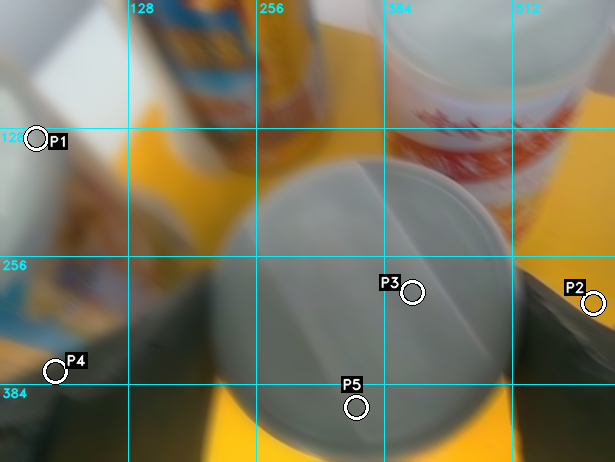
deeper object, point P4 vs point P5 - Point P5
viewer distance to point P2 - 236 mm
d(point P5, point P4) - 56 mm
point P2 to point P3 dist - 147 mm
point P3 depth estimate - 125 mm
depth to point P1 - 133 mm
